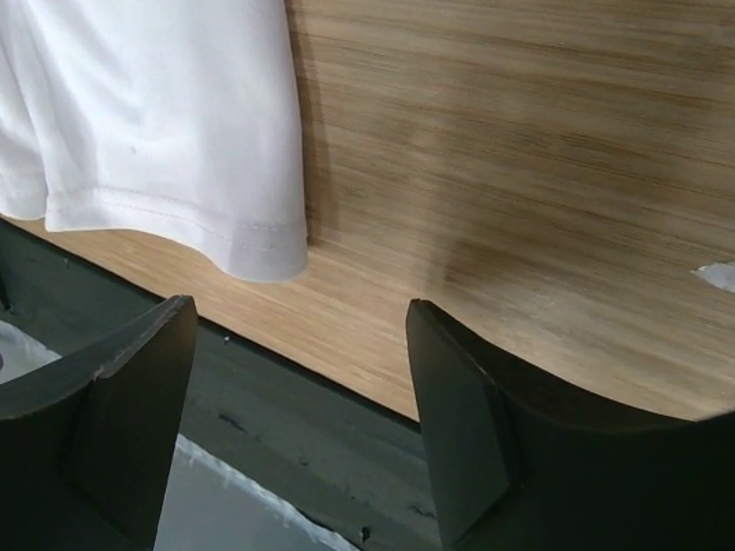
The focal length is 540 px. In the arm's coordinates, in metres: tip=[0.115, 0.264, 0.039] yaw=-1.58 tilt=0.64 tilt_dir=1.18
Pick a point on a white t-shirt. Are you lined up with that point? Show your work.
White t-shirt: at (94, 65)
Going straight down, the gripper lands at: (350, 261)
Gap right in the image ≈ -0.098 m
Gap up in the image ≈ 0.043 m
Image right, in the arm's axes = (cos(yaw), sin(yaw)) = (cos(-1.58), sin(-1.58)) = (-0.009, -1.000)
Image up, in the arm's axes = (-sin(yaw), cos(yaw)) = (1.000, -0.009)
Move = gap right × image right + gap up × image up = -0.098 × (-0.009, -1.000) + 0.043 × (1.000, -0.009) = (0.044, 0.098) m
Goal = tip + move = (0.115, 0.264) + (0.044, 0.098) = (0.159, 0.362) m
Length of the move = √(0.044² + 0.098²) = 0.107 m
Lined up (within 0.02 m)? 0.107 ≥ 0.02, so no
